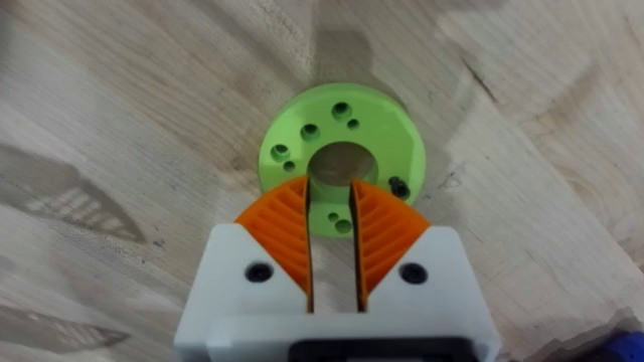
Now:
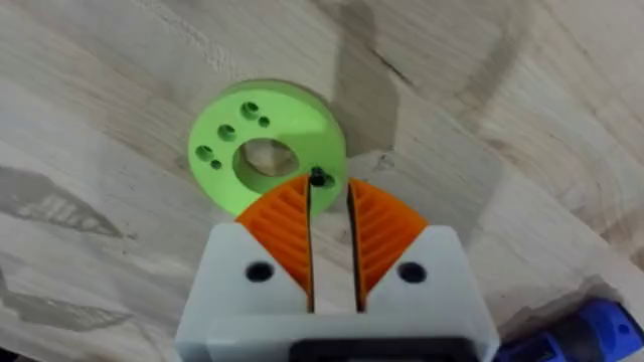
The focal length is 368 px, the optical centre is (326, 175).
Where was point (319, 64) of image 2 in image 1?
[411, 73]
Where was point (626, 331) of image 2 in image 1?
out of view
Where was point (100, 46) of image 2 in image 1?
[181, 27]
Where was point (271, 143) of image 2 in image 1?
[343, 149]
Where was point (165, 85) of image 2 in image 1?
[243, 78]
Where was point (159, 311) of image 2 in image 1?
[166, 331]
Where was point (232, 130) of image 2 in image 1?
[312, 131]
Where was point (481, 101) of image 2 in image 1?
[558, 125]
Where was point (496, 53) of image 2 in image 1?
[582, 80]
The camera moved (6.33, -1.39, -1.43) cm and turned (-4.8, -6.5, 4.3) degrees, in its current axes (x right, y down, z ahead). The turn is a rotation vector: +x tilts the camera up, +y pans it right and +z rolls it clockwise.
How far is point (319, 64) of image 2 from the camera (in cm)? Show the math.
Same point in image 1: (411, 73)
Lens distortion: small
Without the rotation = (411, 73) rotated by (4.8, 6.5, -4.3) degrees = (450, 27)
Parallax in x = 450 - 319 = 131 px
Pixels from centre = 450 - 326 = 124 px
Depth = (focal length * move right - pixels from centre * move ahead) / parallax = (368 * 6.33 - 124 * (-1.43)) / 131 = (2329.44 - (-177.32)) / 131 = 2506.76 / 131 = 19.1 cm
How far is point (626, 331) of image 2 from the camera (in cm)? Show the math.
Same point in image 1: out of view, so can't triangulate
Depth by eye ~ 24.8 cm
